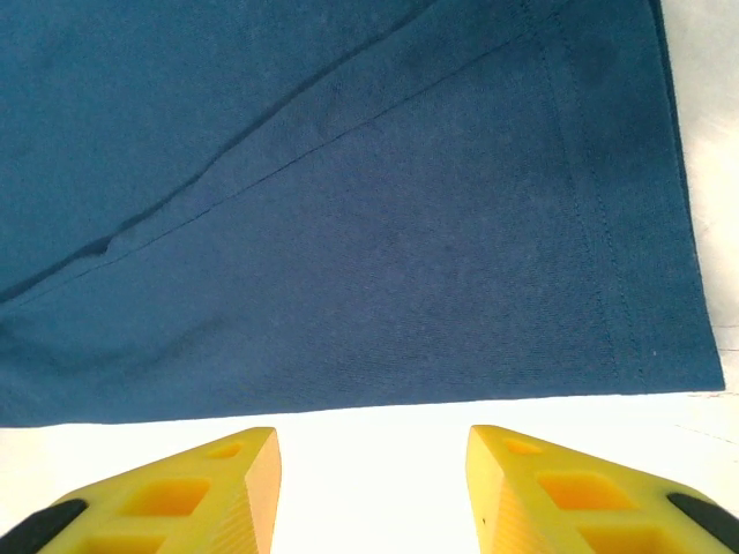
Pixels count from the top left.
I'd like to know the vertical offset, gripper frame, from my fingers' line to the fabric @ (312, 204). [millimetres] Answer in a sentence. In tool coordinates, the vertical delta from the gripper's pointing axis to the fabric is 21 millimetres up.
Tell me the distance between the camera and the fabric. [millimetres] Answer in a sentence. The camera sees the fabric at a depth of 175 millimetres.
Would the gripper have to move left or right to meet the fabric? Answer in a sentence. Horizontally, the fabric is offset from the gripper to the left.
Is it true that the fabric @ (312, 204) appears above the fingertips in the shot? Yes.
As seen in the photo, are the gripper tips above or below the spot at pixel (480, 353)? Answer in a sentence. In the photo, the gripper tips are below the spot at pixel (480, 353).
